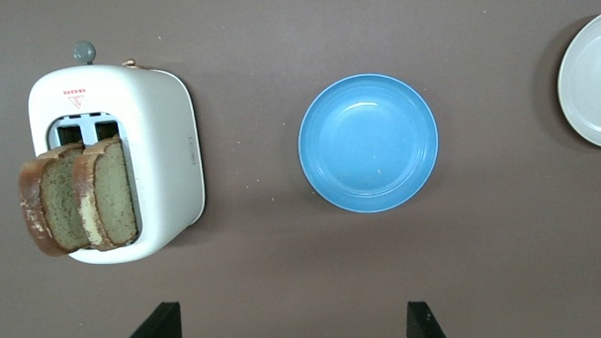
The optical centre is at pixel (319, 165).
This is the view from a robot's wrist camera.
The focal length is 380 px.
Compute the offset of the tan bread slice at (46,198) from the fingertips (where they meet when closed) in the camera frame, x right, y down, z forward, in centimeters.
[-24.5, -3.2, 19.1]
